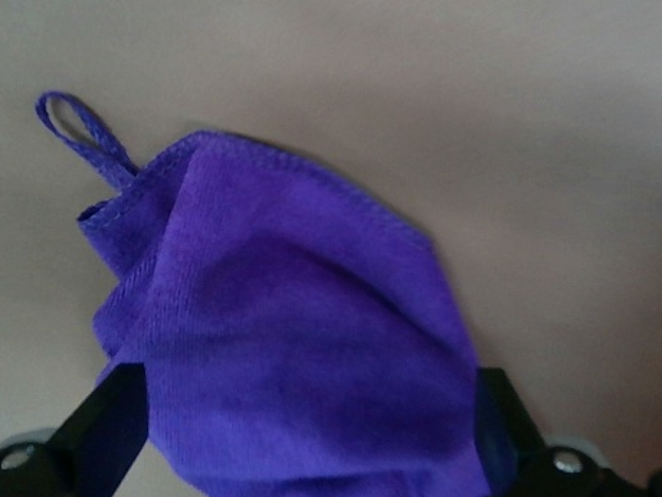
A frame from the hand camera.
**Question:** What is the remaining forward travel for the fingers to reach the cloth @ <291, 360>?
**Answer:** 1.8 centimeters

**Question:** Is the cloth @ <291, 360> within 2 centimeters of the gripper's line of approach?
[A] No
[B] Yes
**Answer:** [B]

